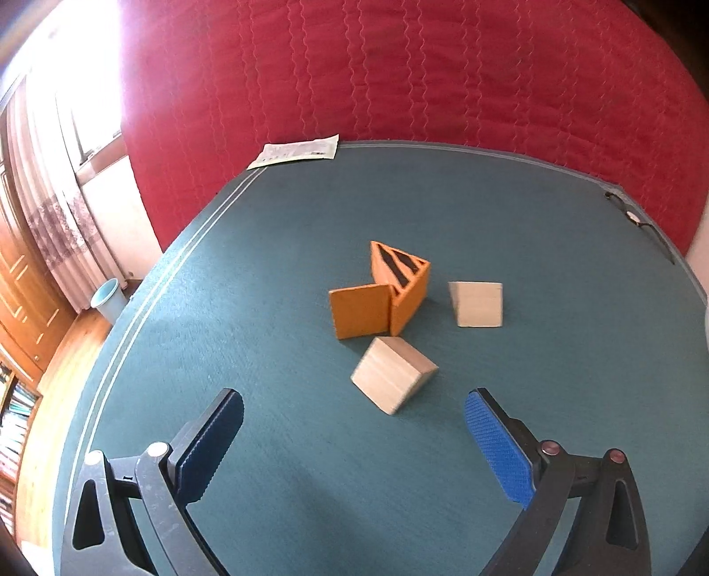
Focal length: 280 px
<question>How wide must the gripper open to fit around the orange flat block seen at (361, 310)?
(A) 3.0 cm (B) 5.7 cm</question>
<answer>A</answer>
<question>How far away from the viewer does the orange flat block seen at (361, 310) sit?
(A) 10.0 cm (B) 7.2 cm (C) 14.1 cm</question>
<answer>C</answer>
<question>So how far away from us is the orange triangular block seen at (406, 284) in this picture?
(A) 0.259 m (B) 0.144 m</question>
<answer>B</answer>
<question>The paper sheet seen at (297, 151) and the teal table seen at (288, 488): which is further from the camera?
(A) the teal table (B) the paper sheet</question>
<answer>B</answer>
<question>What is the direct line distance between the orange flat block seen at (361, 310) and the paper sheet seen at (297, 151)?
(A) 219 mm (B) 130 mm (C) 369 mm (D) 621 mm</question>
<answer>C</answer>
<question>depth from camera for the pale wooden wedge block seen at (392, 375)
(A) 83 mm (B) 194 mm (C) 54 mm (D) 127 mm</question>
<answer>D</answer>
